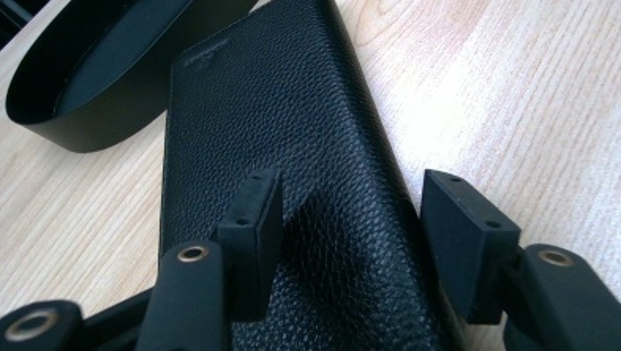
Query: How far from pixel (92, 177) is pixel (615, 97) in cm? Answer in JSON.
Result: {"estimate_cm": 24.7}
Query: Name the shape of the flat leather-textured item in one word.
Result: Rectangular
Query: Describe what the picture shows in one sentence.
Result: A black, leather-textured item resembling a wallet lies between two dark gripper fingers on a light wood-grain surface, with a dark round-ended container beside it.
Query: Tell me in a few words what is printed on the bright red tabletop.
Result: The tabletop is light wood-grain, not red.
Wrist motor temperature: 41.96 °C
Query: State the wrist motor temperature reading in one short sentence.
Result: The wrist motor temperature is 41.96 °C.
